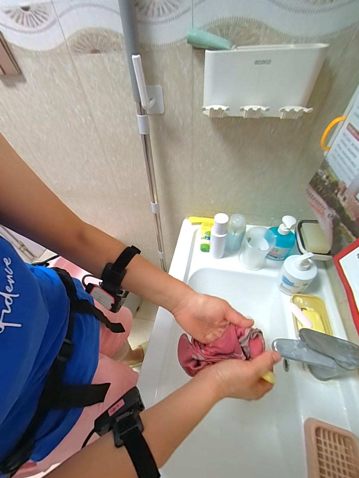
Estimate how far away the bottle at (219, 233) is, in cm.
63.1
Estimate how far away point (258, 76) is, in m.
0.374
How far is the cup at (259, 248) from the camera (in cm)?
63.6
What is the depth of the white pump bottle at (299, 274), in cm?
54.7
